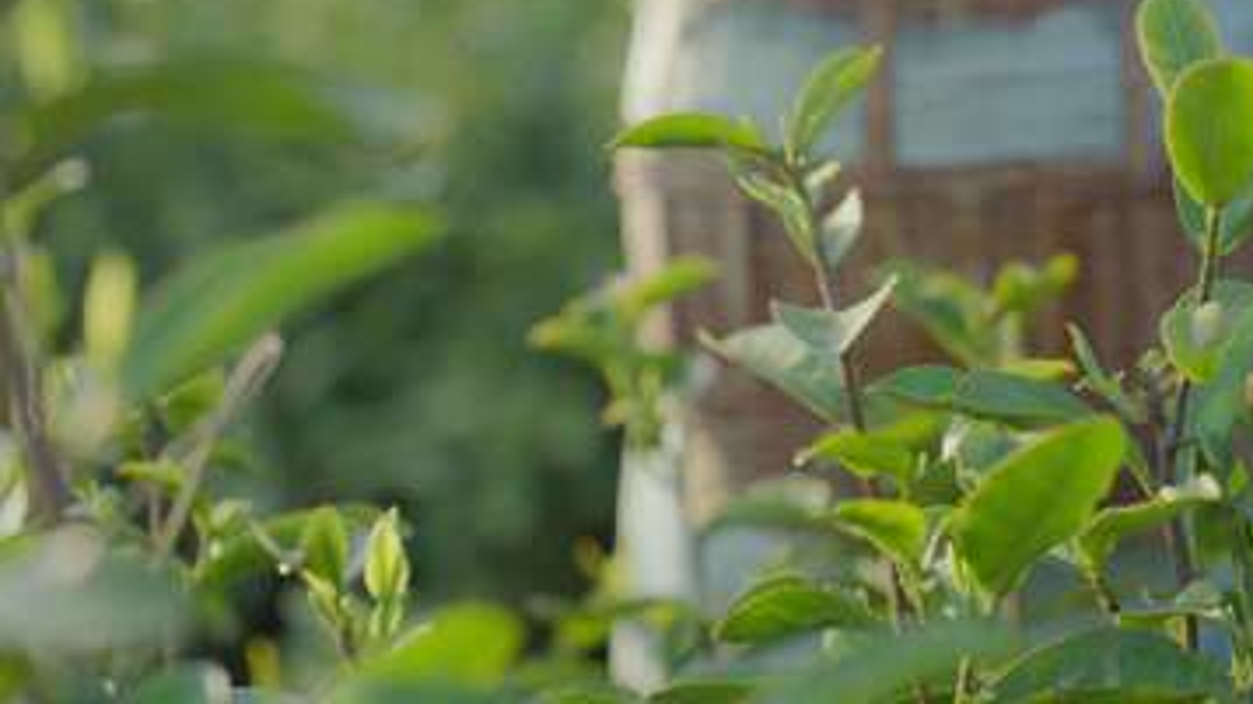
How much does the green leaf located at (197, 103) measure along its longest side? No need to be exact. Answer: 76 mm
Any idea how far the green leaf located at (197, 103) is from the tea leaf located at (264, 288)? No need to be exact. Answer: 42 mm
